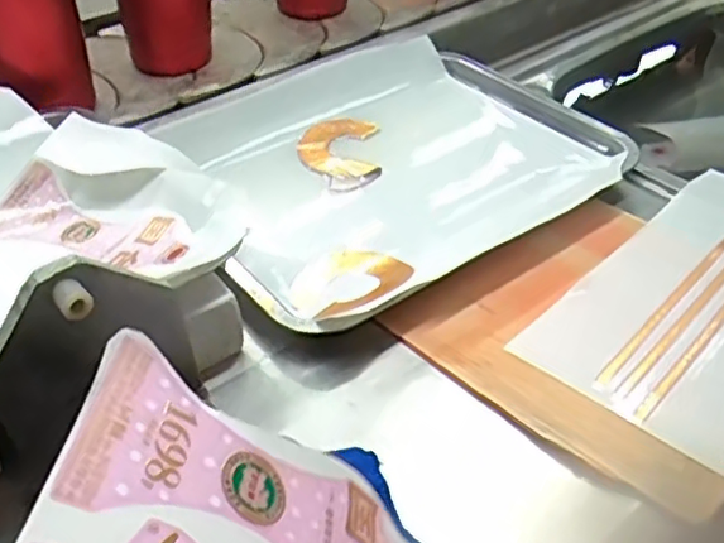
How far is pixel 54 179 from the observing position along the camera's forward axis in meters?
0.533

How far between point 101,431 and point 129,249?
26.5 cm

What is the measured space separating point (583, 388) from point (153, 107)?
0.437 meters

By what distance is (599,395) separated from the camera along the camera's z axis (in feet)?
1.459

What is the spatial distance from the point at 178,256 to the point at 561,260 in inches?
10.59

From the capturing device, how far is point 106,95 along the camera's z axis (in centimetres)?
70.2

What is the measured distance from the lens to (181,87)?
0.697 metres

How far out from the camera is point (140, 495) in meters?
0.229

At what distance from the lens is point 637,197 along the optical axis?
634 millimetres

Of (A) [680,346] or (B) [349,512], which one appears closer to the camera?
(B) [349,512]

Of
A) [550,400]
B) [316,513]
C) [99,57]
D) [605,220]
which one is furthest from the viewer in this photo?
[99,57]

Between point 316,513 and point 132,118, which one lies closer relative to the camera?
point 316,513

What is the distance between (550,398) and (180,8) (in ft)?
1.619

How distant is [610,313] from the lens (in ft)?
1.635

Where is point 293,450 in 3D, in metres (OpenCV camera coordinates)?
(-0.026, 0.067, 0.287)

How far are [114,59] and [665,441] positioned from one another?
0.602 m

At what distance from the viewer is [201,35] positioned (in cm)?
72.5

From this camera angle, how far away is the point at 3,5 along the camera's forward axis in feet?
1.958

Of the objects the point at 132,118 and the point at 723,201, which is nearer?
the point at 723,201

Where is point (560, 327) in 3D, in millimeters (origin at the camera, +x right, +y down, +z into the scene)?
(126, 36, 482)

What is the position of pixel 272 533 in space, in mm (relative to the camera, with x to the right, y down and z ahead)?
(-30, 87, 253)

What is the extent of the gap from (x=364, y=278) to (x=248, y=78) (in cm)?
28.6

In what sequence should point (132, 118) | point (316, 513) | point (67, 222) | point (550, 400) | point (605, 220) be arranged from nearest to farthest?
point (316, 513) < point (550, 400) < point (67, 222) < point (605, 220) < point (132, 118)
